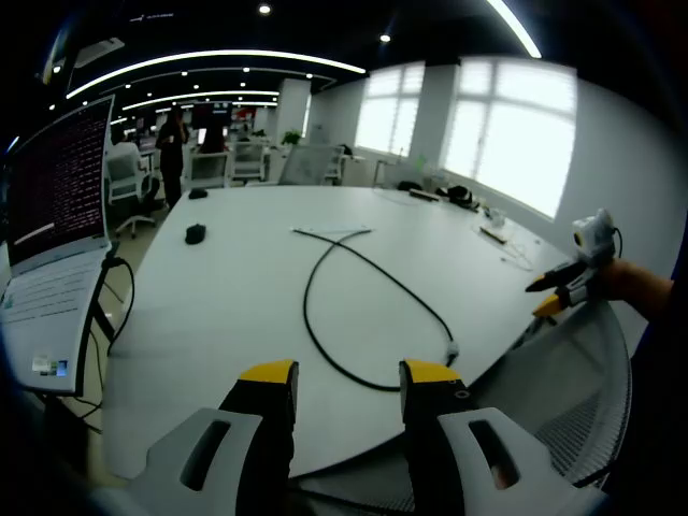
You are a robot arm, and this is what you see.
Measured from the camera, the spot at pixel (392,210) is 105.2cm away.
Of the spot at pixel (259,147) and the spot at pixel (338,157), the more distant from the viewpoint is the spot at pixel (338,157).
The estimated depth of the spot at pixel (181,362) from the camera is 24.4cm.
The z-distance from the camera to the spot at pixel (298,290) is 44.7cm.
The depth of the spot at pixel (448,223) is 105.4cm.
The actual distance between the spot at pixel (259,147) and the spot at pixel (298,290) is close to 293.2cm.
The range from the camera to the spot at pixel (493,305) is 49.9cm.
